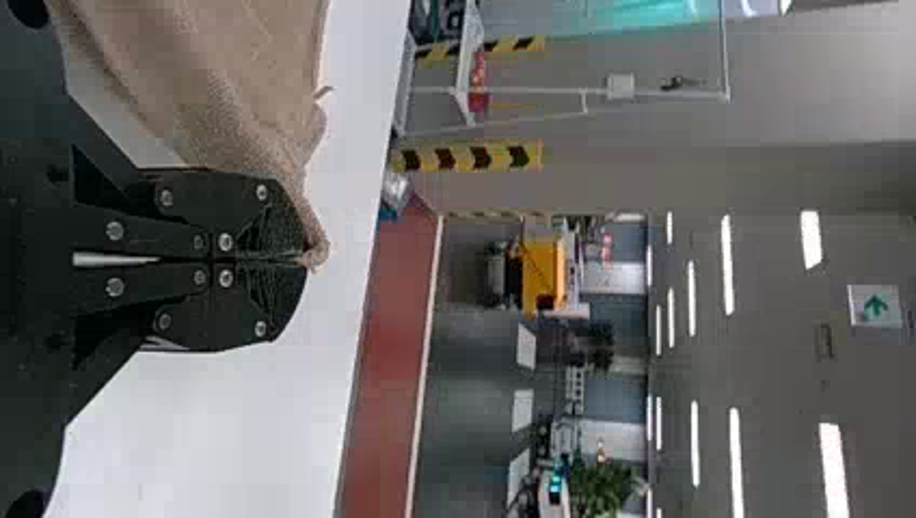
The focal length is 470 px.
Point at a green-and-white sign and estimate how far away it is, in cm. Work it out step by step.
Pixel: (876, 311)
Edge pixels: (874, 285), (874, 326)
Size in pixels = 326 − 285 = 41 px
Physical size ≈ 22.3 cm
Depth = focal length × physical size ÷ size in pixels = 470 × 22.3 ÷ 41 = 255.6 cm
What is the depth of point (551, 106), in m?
2.303
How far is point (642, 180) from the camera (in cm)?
237.8
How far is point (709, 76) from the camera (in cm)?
213.3
